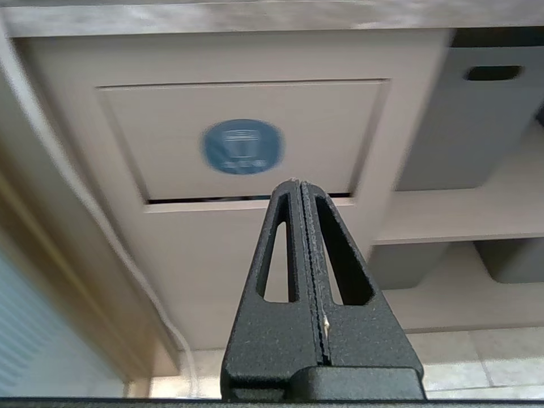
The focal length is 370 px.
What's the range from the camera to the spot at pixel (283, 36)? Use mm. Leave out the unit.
352
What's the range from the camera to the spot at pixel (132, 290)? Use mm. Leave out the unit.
634
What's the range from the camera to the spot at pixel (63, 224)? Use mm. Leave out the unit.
482
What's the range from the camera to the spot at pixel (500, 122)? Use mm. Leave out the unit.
592
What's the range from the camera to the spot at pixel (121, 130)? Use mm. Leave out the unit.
426
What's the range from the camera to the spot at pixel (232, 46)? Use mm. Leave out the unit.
357
